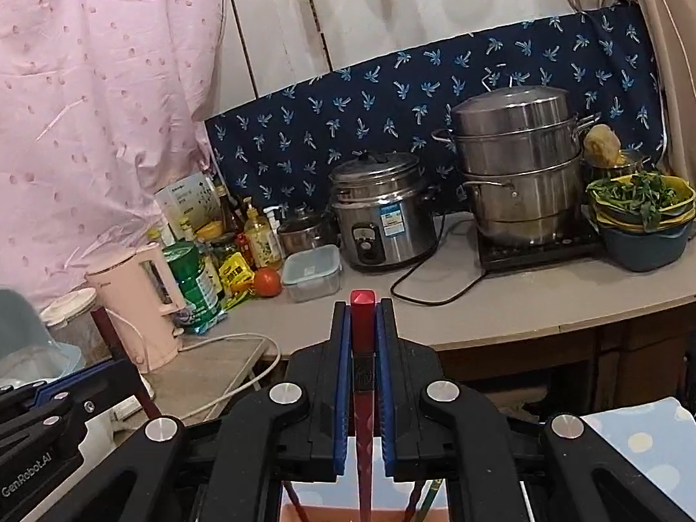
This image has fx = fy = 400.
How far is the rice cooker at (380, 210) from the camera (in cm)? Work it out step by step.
True size: about 23.6 cm
Edges: (337, 220), (430, 199)
Size in the image = sqrt((430 - 337)^2 + (220 - 199)^2) = 95 px
Distance from the camera = focal length * true size / size in the image = 400 * 23.6 / 95 = 99.4 cm
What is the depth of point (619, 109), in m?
0.92
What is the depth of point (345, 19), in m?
1.19
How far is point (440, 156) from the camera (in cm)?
117.5
